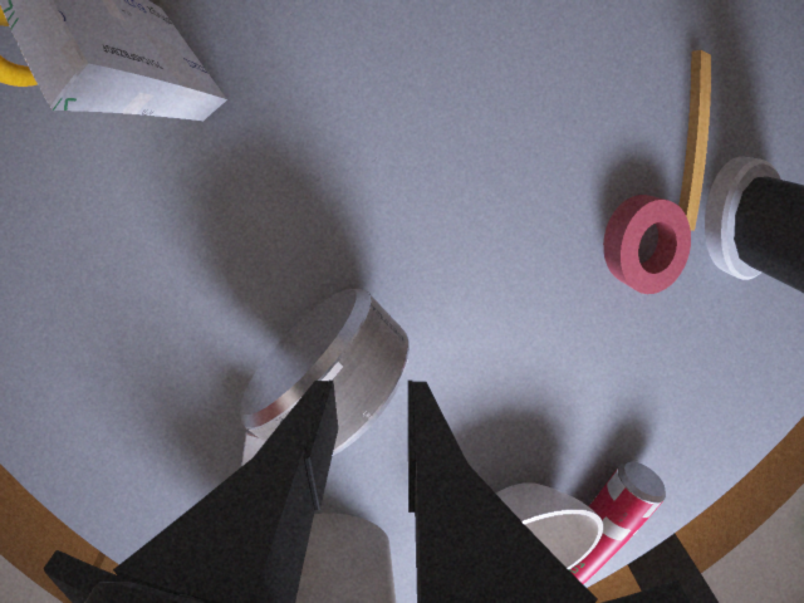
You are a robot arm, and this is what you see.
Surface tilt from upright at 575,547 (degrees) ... 18
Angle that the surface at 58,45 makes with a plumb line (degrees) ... 90
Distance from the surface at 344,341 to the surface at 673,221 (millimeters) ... 198
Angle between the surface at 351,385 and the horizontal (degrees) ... 32
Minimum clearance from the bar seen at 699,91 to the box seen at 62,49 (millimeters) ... 272
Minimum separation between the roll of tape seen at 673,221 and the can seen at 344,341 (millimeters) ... 128
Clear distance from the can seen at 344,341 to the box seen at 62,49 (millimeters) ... 114
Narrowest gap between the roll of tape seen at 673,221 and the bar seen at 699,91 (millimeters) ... 3
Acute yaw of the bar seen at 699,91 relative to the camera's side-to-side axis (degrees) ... 87
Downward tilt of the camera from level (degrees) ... 68
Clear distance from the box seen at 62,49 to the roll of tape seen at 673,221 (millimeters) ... 222
